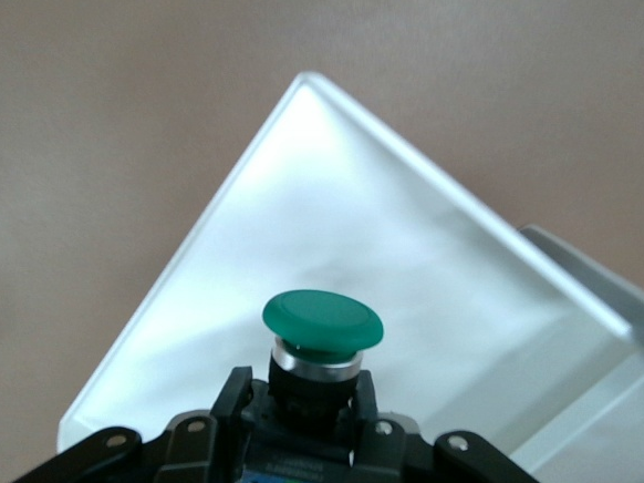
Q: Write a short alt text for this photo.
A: A robot gripper with a round, suction-cup-like green part is held over a white, square-cornered container.
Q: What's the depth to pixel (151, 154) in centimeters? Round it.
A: about 31 cm
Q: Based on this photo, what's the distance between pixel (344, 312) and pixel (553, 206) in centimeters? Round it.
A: about 21 cm
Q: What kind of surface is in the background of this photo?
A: The background is a plain, brownish-tan surface.
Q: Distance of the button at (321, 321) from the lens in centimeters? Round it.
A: about 14 cm
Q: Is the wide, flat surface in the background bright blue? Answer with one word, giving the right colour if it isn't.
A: Brown.
